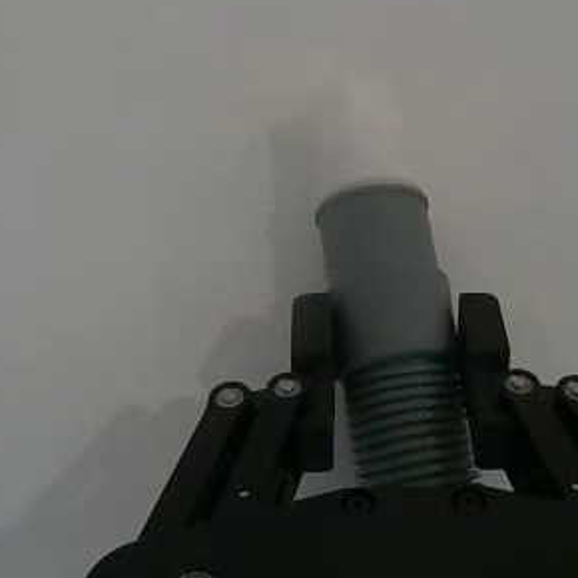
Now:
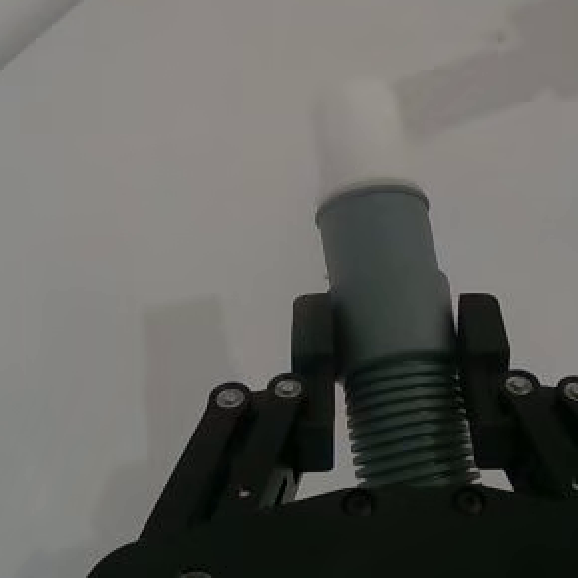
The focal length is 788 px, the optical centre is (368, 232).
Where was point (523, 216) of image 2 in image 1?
out of view
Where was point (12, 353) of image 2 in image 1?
[31, 70]
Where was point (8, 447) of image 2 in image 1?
[8, 180]
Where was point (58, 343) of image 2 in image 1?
[89, 70]
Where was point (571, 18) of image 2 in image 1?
out of view
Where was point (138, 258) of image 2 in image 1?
out of view
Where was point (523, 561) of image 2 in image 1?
on the gripper
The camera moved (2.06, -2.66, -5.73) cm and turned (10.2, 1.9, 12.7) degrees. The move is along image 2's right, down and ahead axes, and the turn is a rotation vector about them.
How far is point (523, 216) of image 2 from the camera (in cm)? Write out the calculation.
In image 1: out of view, so can't triangulate
Estimated depth ≈ 28.2 cm
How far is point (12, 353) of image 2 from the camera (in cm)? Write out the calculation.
In image 1: (31, 70)
Lens distortion: small
With the camera's turn undone = (31, 70) rotated by (-10.2, -1.9, -12.7) degrees = (-8, 291)
Disparity in y = 291 - 353 = -62 px
Pixels from centre = 291 - 232 = 59 px
Depth = (focal length · move down - pixels from centre · move ahead) / disparity = (788 · (-2.66) - 59 · (-5.73)) / (-62) = (-2096.08 - (-338.07)) / (-62) = -1758.01 / (-62) = 28.4 cm
